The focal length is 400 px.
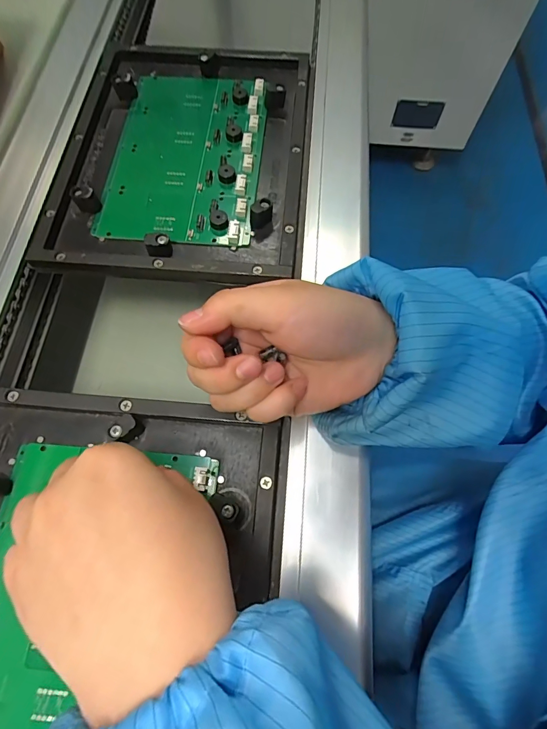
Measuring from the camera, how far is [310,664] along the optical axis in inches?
4.40

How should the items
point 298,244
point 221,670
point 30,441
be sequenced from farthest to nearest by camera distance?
point 298,244, point 30,441, point 221,670

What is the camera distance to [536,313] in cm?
26.8

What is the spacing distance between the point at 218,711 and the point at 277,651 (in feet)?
0.067

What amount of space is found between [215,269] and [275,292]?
0.334ft

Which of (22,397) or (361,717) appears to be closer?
(361,717)

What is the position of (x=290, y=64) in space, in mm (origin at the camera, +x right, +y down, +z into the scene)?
(15, -277, 366)

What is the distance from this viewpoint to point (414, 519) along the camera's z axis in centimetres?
35.7

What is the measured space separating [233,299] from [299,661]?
0.135 meters

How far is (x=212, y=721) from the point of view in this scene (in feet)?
0.307

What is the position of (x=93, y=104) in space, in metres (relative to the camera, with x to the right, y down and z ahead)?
(-0.159, -0.230, 0.350)

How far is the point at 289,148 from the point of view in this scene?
1.051 feet

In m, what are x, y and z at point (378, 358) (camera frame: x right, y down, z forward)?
(0.054, -0.003, 0.203)

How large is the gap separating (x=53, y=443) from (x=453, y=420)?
0.752 ft

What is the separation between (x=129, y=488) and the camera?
5.69 inches

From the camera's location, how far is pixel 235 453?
0.767 feet

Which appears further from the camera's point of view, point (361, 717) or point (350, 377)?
point (350, 377)

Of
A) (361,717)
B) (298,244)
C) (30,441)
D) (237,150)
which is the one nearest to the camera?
(361,717)

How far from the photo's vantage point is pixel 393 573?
351 millimetres

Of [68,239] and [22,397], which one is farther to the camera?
[68,239]

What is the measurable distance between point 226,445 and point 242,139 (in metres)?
0.252

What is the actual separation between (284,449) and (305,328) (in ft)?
0.285

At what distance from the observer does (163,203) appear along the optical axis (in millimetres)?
308
